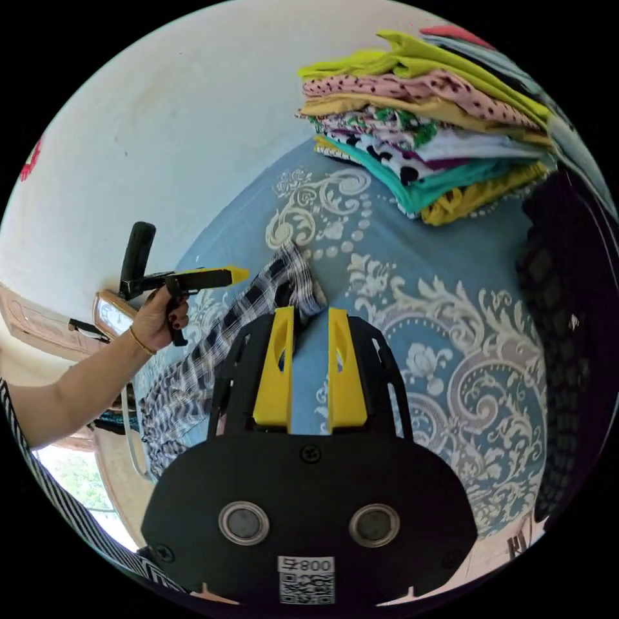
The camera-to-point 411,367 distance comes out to 16.7cm.
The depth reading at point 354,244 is 23.7cm.
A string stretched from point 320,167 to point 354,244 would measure 24.2cm.
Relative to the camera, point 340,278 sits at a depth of 23.6cm.
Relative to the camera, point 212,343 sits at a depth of 34.2cm.
